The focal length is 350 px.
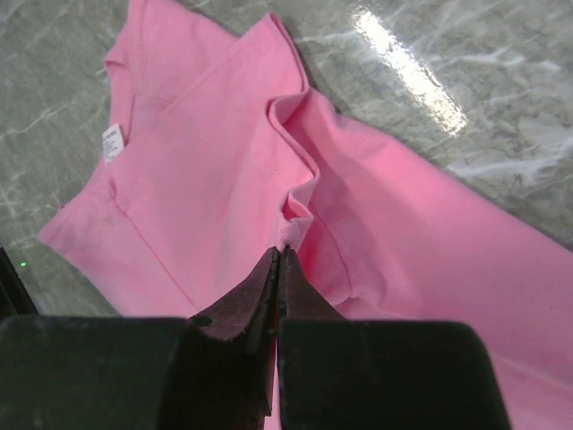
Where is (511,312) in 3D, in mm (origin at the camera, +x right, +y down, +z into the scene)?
(108, 49, 172)

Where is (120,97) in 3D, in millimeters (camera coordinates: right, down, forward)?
(-136, -91, 273)

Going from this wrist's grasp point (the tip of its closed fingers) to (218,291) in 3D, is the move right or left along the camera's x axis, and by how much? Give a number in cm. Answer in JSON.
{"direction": "left", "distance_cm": 4.9}

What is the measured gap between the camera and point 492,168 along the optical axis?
0.575 feet

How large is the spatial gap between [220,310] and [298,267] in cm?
4.2

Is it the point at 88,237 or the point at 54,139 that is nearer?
the point at 88,237

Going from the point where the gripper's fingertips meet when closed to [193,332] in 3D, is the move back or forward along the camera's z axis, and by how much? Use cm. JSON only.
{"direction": "back", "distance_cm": 11.3}

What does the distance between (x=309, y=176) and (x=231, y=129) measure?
7.1 centimetres

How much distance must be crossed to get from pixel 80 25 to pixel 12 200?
0.204 meters

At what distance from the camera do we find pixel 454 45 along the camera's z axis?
0.576 ft

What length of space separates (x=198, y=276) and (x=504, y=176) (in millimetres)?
206

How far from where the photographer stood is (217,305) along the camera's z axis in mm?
87

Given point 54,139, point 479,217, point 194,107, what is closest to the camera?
point 479,217

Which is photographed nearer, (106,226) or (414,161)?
(414,161)

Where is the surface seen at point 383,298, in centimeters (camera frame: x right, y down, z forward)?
(5.1, 4.8, 19.8)

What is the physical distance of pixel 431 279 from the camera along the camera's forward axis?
18.8 centimetres

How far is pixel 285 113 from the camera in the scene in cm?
20.0

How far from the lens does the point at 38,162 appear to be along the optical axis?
34.3cm

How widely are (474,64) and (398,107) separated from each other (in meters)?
0.041

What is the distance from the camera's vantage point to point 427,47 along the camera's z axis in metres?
0.181

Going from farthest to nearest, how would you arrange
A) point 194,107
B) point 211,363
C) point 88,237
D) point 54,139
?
point 54,139 > point 88,237 > point 194,107 > point 211,363

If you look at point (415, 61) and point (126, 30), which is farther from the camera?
point (126, 30)

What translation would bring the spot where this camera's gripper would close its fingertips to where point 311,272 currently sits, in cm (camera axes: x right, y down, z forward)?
(1.5, 1.6, 5.7)

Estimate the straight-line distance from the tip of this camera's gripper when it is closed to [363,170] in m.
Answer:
0.075

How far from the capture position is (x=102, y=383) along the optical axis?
30 millimetres

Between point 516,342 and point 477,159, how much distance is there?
94 mm

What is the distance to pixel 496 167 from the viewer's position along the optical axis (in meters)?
0.175
